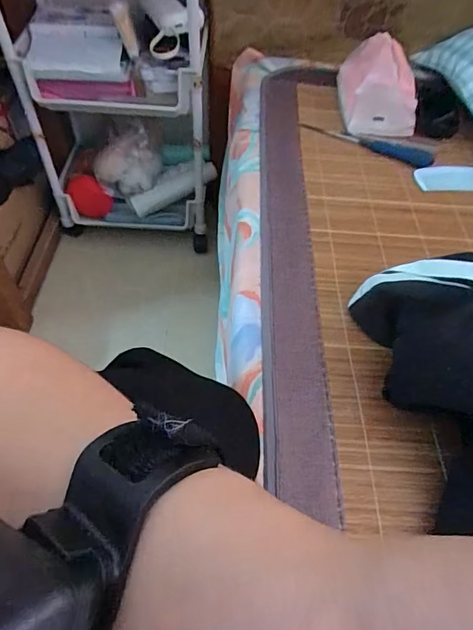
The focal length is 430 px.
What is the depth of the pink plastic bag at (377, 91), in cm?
62.3
